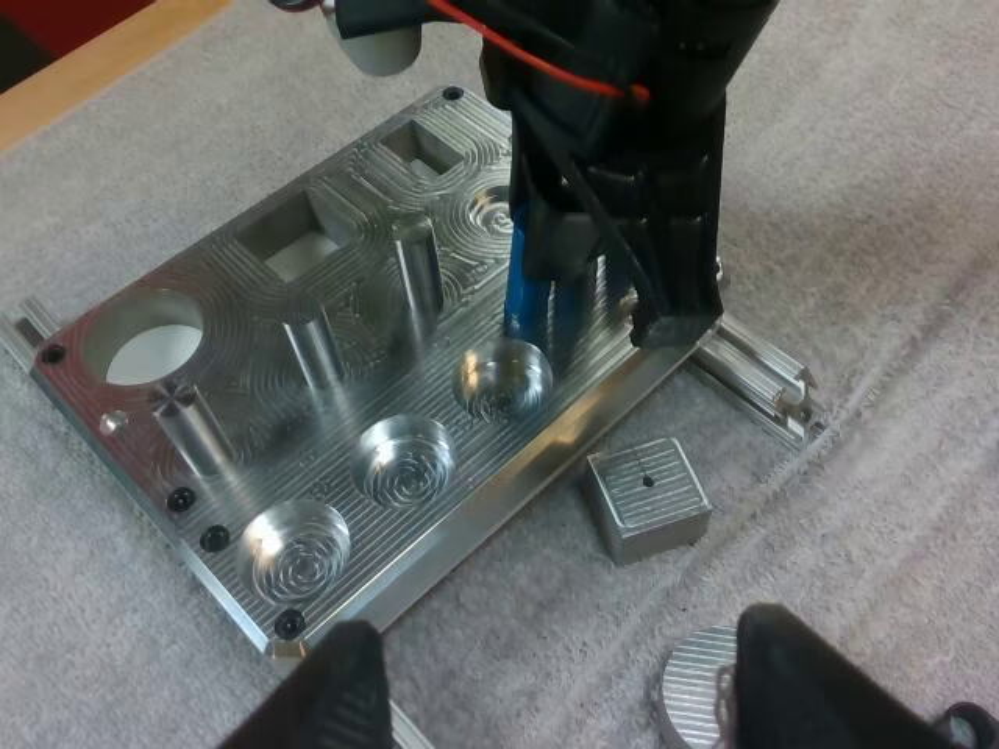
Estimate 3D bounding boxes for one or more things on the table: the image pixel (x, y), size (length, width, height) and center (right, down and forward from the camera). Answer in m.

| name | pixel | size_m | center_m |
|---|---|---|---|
| metal cube | [647, 500] | [0.042, 0.041, 0.029] | [0.059, 0.055, 0.393] |

